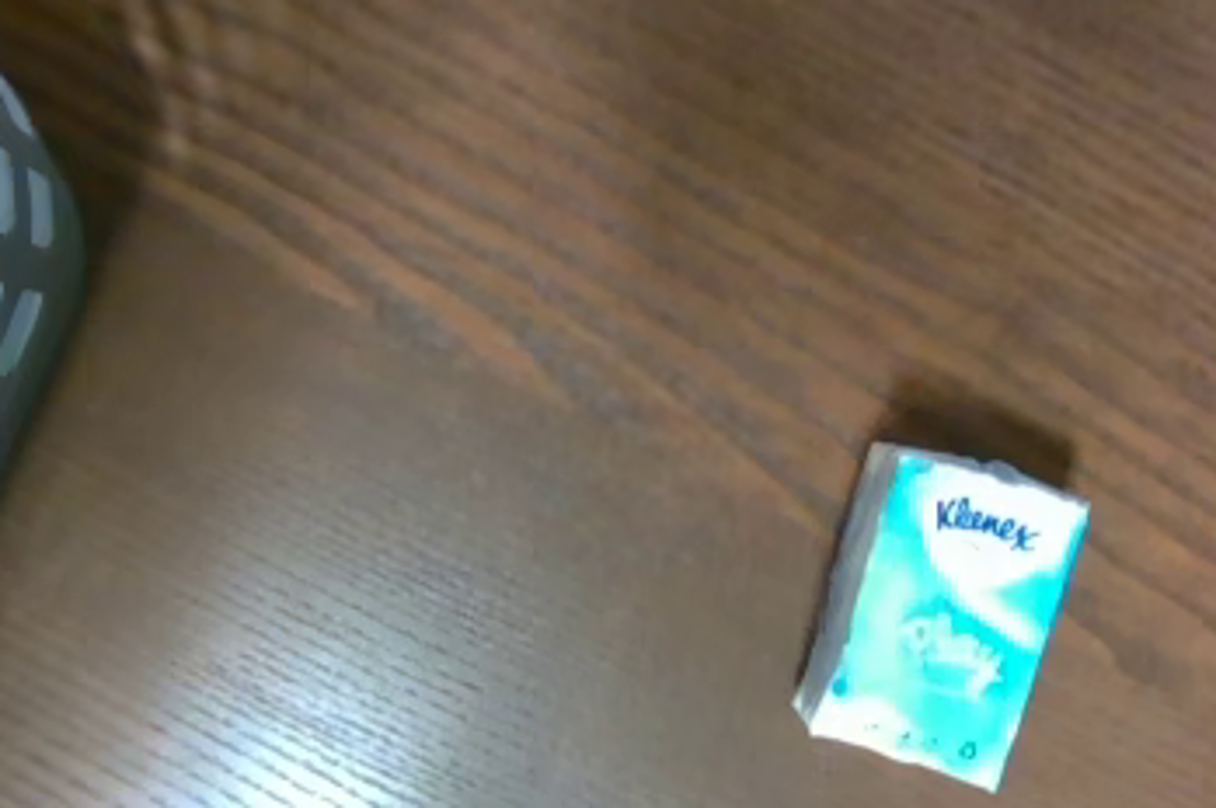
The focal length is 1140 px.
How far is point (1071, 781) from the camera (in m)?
0.307
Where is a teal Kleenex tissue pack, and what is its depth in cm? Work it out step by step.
Position in the image: (963, 534)
Opposite edges: (892, 755), (985, 464)
Size in pixels = sqrt((985 - 892)**2 + (755 - 464)**2) = 305 px
Real size ~ 7.4 cm
Depth = focal length * real size / size in pixels = 1140 * 7.4 / 305 = 27.7 cm
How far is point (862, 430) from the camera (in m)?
0.300
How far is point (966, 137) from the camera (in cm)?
29.1
